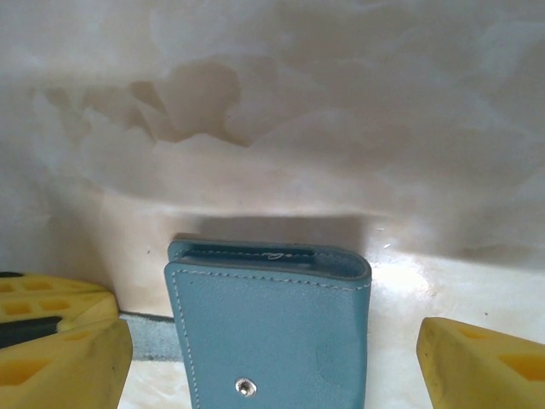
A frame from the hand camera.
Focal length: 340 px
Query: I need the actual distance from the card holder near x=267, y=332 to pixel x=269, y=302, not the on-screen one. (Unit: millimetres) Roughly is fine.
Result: 13
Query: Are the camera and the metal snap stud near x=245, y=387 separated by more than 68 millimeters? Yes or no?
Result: yes
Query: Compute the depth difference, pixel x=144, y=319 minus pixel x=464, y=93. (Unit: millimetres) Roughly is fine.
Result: 58
